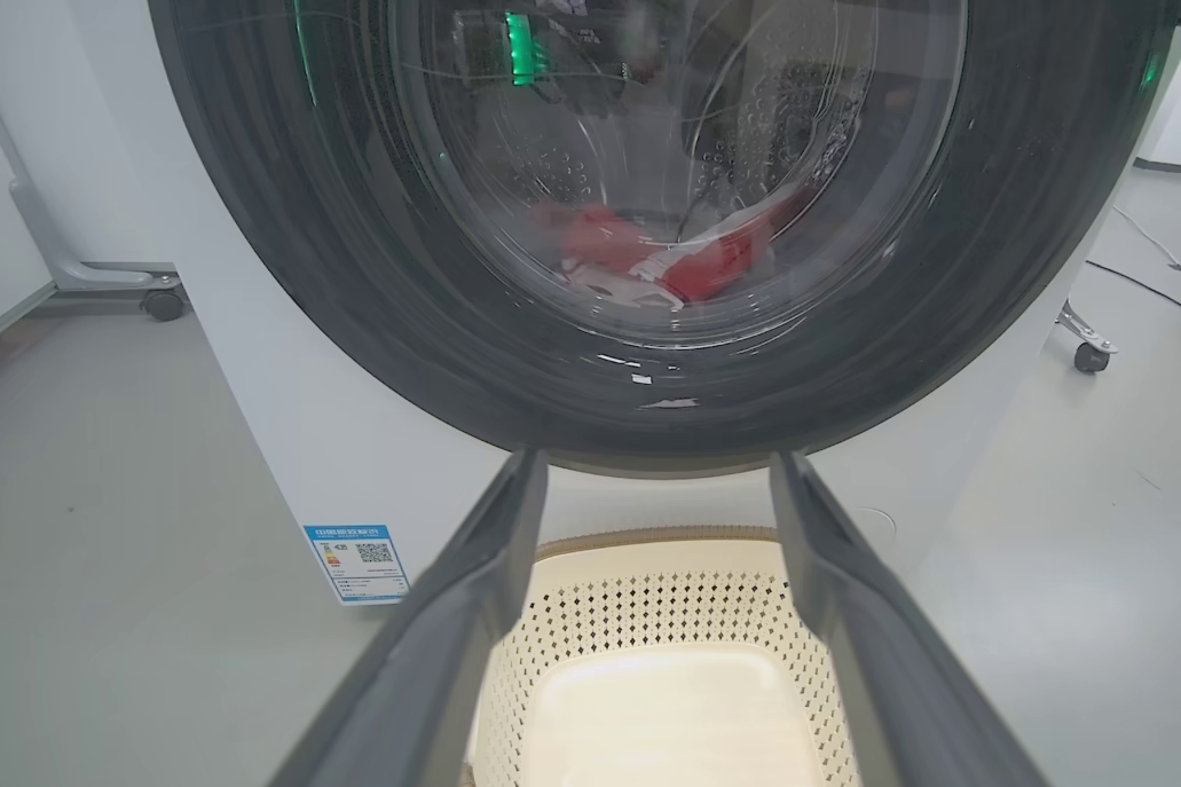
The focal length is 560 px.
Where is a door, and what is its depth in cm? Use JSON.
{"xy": [280, 260], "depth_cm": 25.6}
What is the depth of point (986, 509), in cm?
65.1
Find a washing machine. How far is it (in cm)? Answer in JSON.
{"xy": [313, 431], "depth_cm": 35.7}
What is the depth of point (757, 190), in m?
0.370
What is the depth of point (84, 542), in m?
0.527
